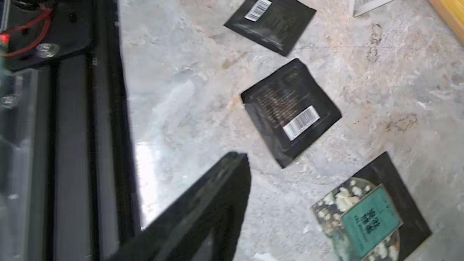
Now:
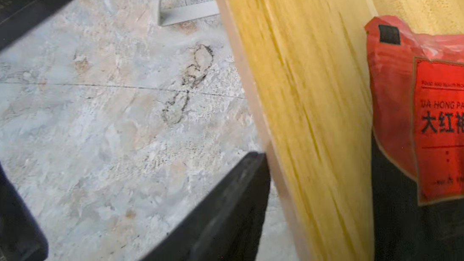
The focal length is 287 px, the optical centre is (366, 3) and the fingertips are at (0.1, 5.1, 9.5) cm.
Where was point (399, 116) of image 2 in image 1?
out of view
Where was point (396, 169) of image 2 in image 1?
out of view
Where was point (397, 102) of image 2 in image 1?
out of view
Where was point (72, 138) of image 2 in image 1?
[335, 69]
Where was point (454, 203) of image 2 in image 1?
out of view
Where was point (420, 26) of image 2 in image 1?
out of view
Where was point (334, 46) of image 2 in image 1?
out of view
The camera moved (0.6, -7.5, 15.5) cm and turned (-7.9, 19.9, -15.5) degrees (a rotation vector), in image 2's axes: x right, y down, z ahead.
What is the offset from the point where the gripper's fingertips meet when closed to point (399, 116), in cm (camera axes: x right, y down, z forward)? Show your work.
Match in image 1: out of view, so can't triangulate
Depth ≈ 10.2 cm
Right of the camera ≈ 1.2 cm
Down from the camera ≈ 3.8 cm
From the fingertips = (right, down, depth) - fingertips = (1.2, 3.8, 10.2) - (0.1, 5.1, 9.5) = (1.1, -1.3, 0.7) cm
Between the fingers? maybe
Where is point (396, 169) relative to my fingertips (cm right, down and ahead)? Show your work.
Match in image 1: out of view, so can't triangulate
Depth ≈ 9.6 cm
Right of the camera ≈ 1.0 cm
Down from the camera ≈ 5.2 cm
From the fingertips = (right, down, depth) - fingertips = (1.0, 5.2, 9.6) - (0.1, 5.1, 9.5) = (0.9, 0.1, 0.1) cm
Between the fingers? yes
